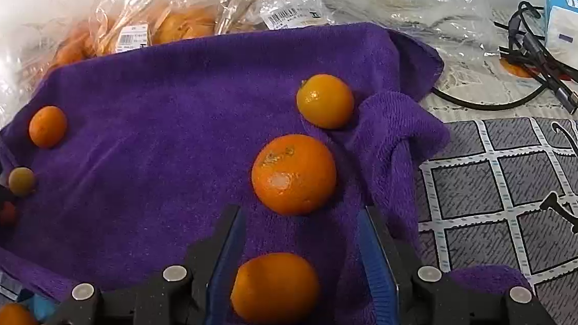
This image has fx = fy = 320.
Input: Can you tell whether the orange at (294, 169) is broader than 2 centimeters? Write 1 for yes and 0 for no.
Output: 1
